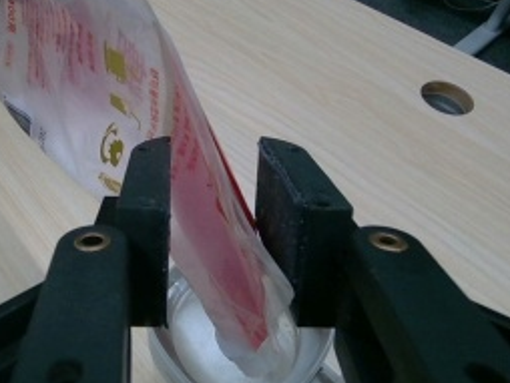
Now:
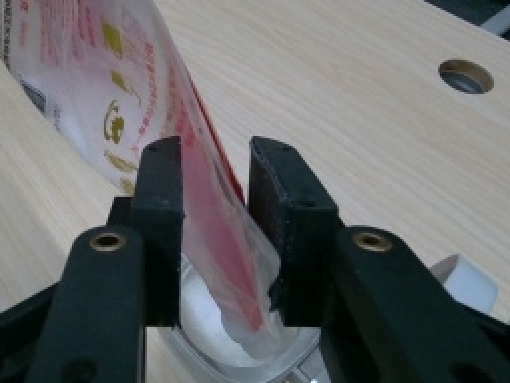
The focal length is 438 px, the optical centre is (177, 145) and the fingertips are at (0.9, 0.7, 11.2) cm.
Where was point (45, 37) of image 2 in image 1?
[32, 58]
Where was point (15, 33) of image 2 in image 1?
[0, 53]
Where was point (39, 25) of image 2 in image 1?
[26, 46]
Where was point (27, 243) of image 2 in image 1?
[17, 271]
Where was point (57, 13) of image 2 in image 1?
[49, 35]
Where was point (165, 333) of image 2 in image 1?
[153, 347]
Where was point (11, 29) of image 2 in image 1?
out of view
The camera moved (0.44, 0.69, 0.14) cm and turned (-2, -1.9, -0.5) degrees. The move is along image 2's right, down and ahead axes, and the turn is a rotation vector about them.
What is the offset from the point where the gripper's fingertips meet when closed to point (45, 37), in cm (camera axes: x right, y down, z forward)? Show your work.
Match in image 1: (32, 58)
Lens distortion: small
With the camera's turn undone = (32, 58) rotated by (2, 1.9, 0.5) degrees = (48, 42)
Disparity in y = 42 − 37 = 5 px, too small to triangulate
Depth by eye ≈ 18.8 cm
Right of the camera = (x − centre x) × depth / focal length = (45 − 177) × 18.8 / 438 = -5.7 cm
Down from the camera = (y − centre y) × depth / focal length = (37 − 145) × 18.8 / 438 = -4.6 cm
Offset = (right, down, depth) − fingertips = (-5.7, -4.6, 18.8) − (0.9, 0.7, 11.2) = (-6.6, -5.3, 7.6) cm
Between the fingers? no
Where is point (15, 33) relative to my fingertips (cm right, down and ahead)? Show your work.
Match in image 1: (0, 53)
Lens distortion: small
With the camera's turn undone = (0, 53) rotated by (2, 1.9, 0.5) degrees = (16, 37)
Disparity in y = 37 − 33 = 4 px, too small to triangulate
Depth by eye ≈ 20.3 cm
Right of the camera = (x − centre x) × depth / focal length = (15 − 177) × 20.3 / 438 = -7.5 cm
Down from the camera = (y − centre y) × depth / focal length = (33 − 145) × 20.3 / 438 = -5.2 cm
Offset = (right, down, depth) − fingertips = (-7.5, -5.2, 20.3) − (0.9, 0.7, 11.2) = (-8.4, -5.9, 9.1) cm
Between the fingers? no
